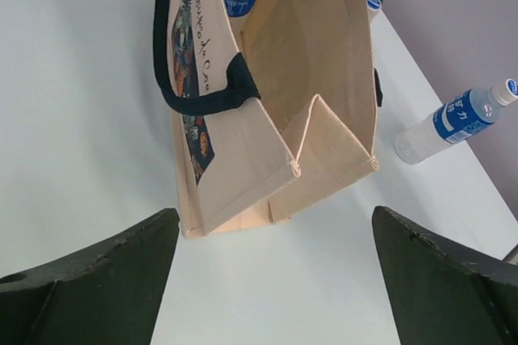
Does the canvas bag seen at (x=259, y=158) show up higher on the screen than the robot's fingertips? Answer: yes
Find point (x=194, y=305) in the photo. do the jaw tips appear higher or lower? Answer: higher
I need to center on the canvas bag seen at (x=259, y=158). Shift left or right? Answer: left
